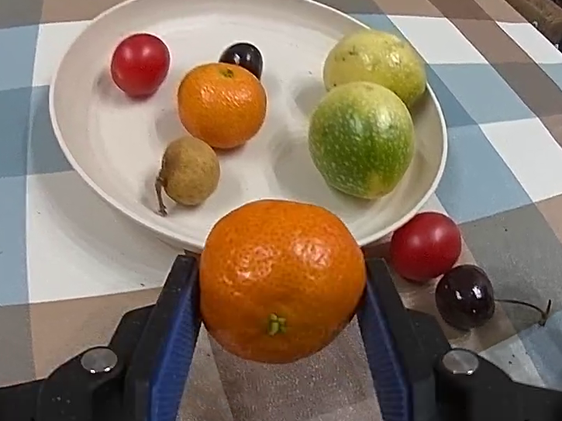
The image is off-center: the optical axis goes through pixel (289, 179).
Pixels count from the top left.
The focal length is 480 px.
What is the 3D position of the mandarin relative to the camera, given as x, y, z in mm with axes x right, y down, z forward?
(1, 28, 99)
